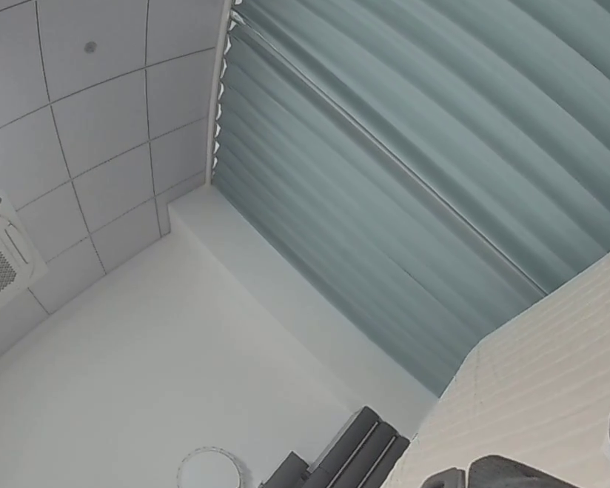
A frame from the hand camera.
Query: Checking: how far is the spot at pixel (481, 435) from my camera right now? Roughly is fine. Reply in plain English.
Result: Around 96 cm.
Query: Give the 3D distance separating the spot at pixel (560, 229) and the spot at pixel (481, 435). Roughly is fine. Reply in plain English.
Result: Roughly 108 cm.
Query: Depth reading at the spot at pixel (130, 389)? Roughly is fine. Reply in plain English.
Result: About 311 cm from the camera.
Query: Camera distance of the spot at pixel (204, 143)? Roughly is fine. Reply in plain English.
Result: Roughly 336 cm from the viewpoint.
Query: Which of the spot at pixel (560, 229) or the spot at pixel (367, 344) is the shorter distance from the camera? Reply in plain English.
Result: Going with the spot at pixel (560, 229).
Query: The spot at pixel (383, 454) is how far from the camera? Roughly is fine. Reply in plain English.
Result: I'd say 273 cm.
